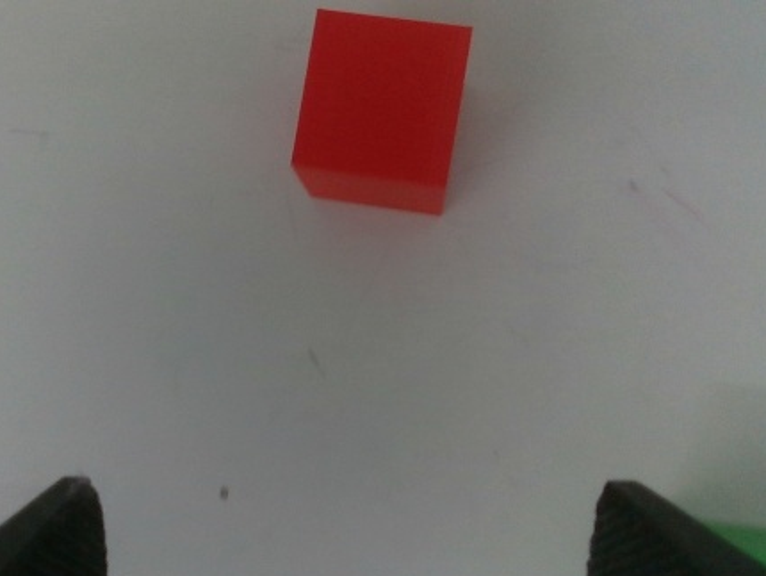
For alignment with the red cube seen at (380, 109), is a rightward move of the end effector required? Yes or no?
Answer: yes
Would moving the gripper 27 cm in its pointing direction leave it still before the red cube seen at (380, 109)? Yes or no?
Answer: no
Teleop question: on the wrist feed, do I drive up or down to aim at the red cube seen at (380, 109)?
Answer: up
